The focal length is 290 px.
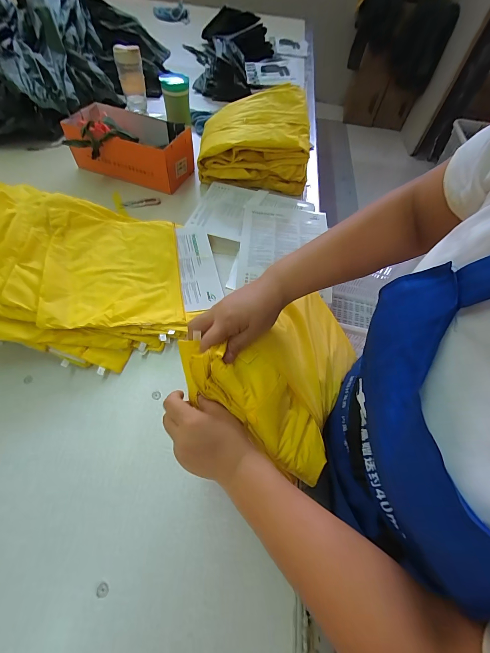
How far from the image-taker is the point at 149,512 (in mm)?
399

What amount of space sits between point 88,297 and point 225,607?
0.505 meters

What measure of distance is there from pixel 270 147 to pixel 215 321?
61.8cm

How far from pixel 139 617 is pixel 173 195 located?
0.842 m

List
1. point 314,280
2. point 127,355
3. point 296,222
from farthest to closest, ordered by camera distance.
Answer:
1. point 296,222
2. point 127,355
3. point 314,280

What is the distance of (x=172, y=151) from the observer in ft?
2.381

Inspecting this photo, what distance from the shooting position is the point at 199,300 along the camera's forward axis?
592 mm

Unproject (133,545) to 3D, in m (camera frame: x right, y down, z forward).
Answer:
(-0.147, 0.289, 0.381)

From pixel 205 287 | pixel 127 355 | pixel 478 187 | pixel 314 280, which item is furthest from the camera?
pixel 205 287

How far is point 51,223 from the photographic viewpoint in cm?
54.7

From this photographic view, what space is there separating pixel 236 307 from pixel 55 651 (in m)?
0.437

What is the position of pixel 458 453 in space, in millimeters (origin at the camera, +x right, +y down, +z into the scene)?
(122, 72, 164)

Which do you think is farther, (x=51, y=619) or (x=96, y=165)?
(x=96, y=165)

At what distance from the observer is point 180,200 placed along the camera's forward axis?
792mm

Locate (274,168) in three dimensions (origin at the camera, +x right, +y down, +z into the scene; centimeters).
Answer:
(7.9, -43.2, 79.0)

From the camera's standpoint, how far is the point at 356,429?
13.56 inches

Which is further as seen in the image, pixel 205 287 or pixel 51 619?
pixel 205 287

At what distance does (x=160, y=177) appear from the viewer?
74.2 centimetres

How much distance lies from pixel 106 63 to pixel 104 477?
1.452m

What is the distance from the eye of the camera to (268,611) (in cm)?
34.9

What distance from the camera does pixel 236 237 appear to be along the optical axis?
2.233 ft

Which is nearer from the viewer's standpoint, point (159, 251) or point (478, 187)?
point (478, 187)

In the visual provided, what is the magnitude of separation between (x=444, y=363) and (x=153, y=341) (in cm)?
45.2
